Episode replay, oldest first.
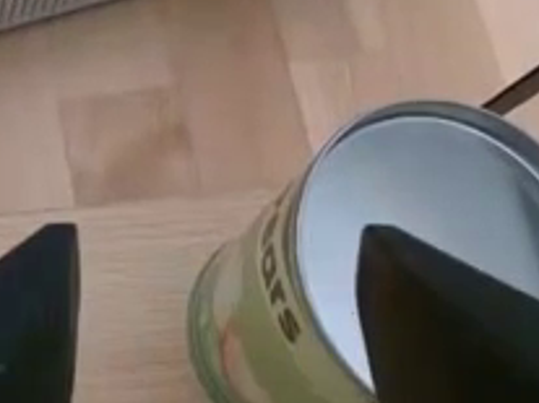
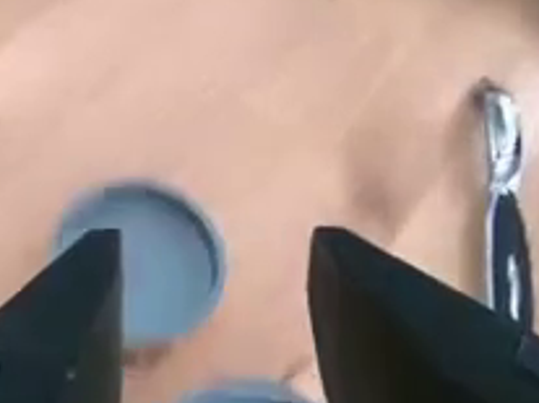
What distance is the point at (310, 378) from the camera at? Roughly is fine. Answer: approx. 34 cm
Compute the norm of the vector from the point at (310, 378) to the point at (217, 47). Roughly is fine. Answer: approx. 16 cm
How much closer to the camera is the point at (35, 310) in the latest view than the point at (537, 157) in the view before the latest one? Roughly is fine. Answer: 11 cm
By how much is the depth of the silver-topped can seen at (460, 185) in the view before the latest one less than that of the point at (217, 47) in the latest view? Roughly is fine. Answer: 22 cm
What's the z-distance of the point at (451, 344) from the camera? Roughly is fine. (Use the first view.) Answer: approx. 8 cm
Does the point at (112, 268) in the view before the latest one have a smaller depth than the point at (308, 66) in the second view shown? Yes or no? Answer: yes
